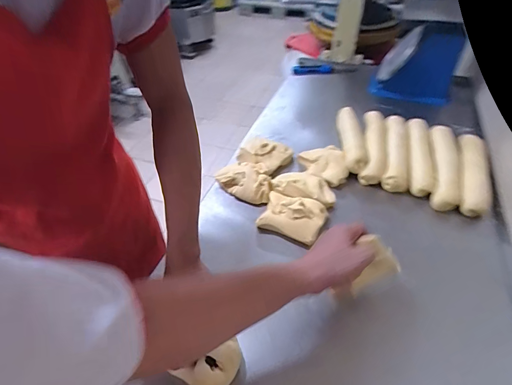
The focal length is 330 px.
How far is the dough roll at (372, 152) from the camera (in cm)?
85.4
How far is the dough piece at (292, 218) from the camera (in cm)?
67.2
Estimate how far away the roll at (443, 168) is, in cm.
81.1
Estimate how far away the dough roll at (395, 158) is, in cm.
84.3
